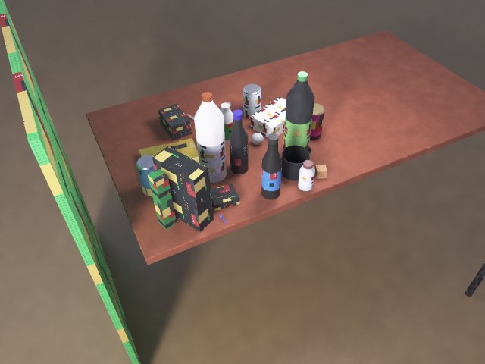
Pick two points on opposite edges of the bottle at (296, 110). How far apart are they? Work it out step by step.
Physical size ≈ 8.3 cm
Endpoints: (286, 110), (312, 112)
Apparent size = √((312 − 286)² + (112 − 110)²) = 26 px
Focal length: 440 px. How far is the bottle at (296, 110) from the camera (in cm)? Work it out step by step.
Depth = focal length × physical size ÷ apparent size = 440 × 8.3 ÷ 26 = 140.5 cm
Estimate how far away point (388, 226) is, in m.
2.156
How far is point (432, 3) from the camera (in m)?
3.977
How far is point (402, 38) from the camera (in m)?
3.519
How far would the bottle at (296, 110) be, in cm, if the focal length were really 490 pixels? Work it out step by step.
Depth = focal length × physical size ÷ apparent size = 490 × 8.3 ÷ 26 = 156.4 cm
